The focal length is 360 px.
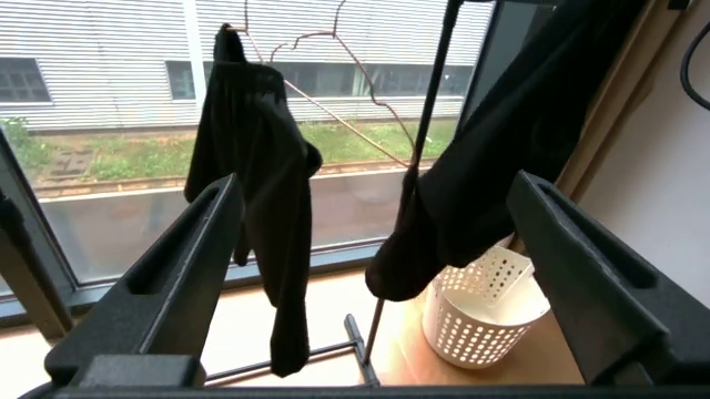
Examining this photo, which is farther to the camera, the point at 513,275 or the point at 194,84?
the point at 513,275

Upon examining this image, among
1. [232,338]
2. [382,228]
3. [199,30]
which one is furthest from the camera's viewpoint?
[382,228]

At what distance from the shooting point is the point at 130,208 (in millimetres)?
1159

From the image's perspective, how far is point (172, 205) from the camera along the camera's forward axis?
120.5 cm

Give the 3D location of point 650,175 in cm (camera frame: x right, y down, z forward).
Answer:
(105.3, -8.7, 126.4)

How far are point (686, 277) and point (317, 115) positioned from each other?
133.8 cm

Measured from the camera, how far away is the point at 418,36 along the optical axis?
108.2cm

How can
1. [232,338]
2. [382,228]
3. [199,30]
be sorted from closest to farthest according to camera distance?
1. [199,30]
2. [232,338]
3. [382,228]

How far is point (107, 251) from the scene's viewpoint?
1237 mm

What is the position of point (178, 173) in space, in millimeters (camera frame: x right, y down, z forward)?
(-547, -84, 1130)

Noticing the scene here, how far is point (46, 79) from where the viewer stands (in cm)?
87.6

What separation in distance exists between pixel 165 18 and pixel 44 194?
650 mm

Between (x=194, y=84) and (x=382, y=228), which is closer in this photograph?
(x=194, y=84)

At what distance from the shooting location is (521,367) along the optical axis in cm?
130.2

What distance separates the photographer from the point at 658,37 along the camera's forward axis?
1.029m

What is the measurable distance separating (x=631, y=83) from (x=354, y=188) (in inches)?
38.05

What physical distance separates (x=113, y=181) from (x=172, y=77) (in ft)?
1.267

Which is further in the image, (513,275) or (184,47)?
(513,275)

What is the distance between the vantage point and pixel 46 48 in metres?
0.841

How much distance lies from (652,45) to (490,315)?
104.3cm

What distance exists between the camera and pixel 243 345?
122.9cm

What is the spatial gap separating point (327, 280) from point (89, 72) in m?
1.067

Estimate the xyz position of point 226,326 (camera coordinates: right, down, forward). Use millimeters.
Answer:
(-446, 448, 1277)
